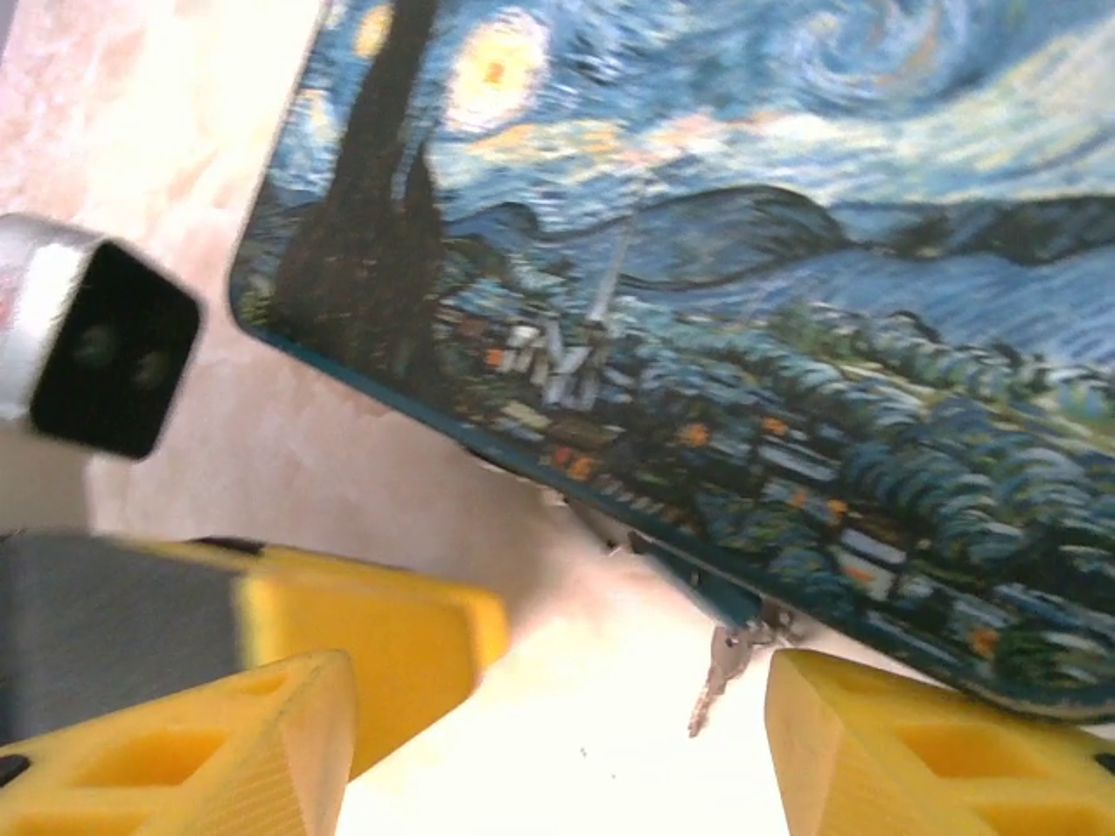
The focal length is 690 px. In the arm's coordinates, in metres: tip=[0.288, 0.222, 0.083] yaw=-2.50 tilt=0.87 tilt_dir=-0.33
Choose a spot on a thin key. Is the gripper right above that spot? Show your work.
Thin key: pixel (734, 645)
Going straight down, the gripper lands at: (741, 646)
Error right in the image ≈ -0.001 m
Error up in the image ≈ 0.000 m
Image right, in the arm's axes = (cos(yaw), sin(yaw)) = (cos(-2.50), sin(-2.50)) = (-0.801, -0.598)
Image up, in the arm's axes = (-sin(yaw), cos(yaw)) = (0.598, -0.801)
Move = error right * image right + error up * image up = -0.001 * (-0.801, -0.598) + 0.000 * (0.598, -0.801) = (0.001, 0.001) m
Target = tip + move = (0.288, 0.222) + (0.001, 0.001) = (0.289, 0.223) m
Distance to move = sqrt(0.001^2 + 0.001^2) = 0.001 m
Lined up (within 0.02 m)? 0.001 < 0.02, so yes
